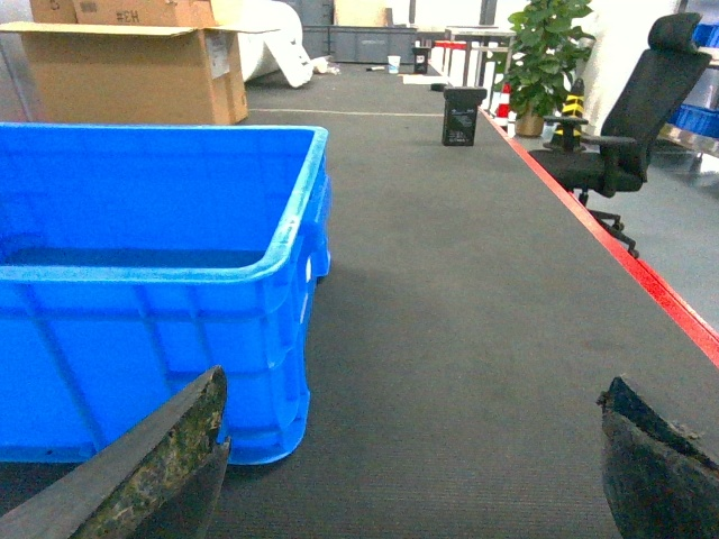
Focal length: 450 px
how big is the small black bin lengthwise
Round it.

0.14 m.

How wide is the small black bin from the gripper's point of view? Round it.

0.08 m.

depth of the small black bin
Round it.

1.10 m.

